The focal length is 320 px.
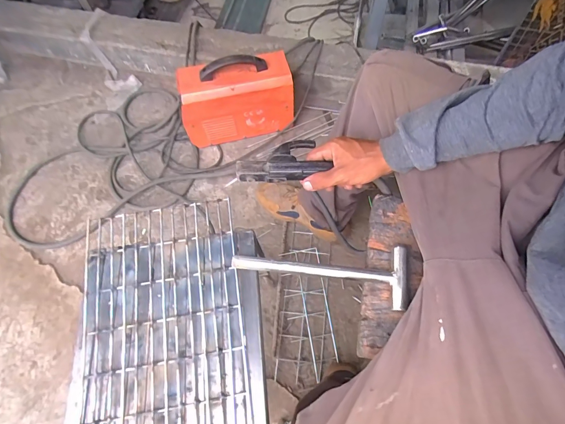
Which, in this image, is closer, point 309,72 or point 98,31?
point 309,72

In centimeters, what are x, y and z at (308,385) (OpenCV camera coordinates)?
(6.5, 41.8, 76.4)

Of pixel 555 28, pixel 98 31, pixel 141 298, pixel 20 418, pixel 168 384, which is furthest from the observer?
pixel 98 31

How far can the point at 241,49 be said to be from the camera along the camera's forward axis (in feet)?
3.548

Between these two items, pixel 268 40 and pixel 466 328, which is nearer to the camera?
pixel 466 328

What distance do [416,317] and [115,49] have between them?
1.244 m

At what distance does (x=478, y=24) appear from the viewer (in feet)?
5.733

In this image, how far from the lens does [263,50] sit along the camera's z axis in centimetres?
109.8

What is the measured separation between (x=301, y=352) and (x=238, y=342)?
15.96 inches

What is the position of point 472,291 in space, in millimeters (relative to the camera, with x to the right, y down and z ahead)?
(213, 89, 346)

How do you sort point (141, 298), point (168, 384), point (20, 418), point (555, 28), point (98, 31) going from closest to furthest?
point (168, 384)
point (141, 298)
point (20, 418)
point (555, 28)
point (98, 31)

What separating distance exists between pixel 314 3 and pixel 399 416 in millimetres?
1991

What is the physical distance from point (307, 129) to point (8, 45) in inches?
44.14

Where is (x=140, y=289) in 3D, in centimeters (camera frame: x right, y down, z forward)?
(-20.6, 11.4, 48.1)

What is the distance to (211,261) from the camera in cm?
48.8

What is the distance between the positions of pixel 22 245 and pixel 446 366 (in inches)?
43.75

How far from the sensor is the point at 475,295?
1.125 feet

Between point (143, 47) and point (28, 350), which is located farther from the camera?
point (143, 47)

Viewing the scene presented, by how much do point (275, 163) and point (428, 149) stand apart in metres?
0.207

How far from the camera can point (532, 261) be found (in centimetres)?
30.4

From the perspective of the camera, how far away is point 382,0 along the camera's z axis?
115.1cm

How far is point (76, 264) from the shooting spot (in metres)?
0.937

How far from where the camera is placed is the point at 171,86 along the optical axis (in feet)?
3.911
